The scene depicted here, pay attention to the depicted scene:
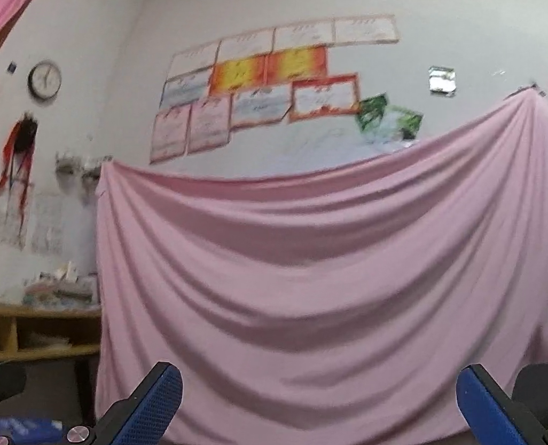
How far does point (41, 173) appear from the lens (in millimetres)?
1209

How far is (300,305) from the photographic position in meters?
0.978

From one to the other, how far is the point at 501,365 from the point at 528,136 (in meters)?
0.825

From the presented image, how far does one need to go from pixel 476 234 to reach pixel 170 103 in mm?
1417

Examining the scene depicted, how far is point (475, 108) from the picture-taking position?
3.441 feet

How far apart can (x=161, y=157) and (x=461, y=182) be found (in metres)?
1.208

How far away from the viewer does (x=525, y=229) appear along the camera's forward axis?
0.837 meters

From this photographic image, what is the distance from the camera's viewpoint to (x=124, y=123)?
5.062 ft

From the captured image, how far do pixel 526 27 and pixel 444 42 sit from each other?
21.65 inches

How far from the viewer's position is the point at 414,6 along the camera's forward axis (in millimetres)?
1258

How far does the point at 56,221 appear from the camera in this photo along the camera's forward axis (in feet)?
4.228

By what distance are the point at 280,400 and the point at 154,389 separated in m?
0.955

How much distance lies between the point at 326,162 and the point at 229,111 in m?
0.499

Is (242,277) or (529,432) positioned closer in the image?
(529,432)

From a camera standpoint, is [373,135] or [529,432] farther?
[373,135]

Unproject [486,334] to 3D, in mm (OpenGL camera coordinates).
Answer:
(633, -322, -791)

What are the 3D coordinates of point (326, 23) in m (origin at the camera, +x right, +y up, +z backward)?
(0.211, 0.967, -1.354)

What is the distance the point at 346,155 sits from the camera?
3.754 ft

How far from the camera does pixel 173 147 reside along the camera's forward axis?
138.6 centimetres

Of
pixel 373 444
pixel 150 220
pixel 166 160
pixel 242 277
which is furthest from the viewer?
pixel 166 160

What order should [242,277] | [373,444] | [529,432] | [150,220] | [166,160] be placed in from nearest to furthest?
[529,432]
[373,444]
[242,277]
[150,220]
[166,160]

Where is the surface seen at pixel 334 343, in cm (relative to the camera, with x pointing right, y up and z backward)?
(18.0, -36.5, -93.1)

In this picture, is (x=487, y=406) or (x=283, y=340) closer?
(x=487, y=406)
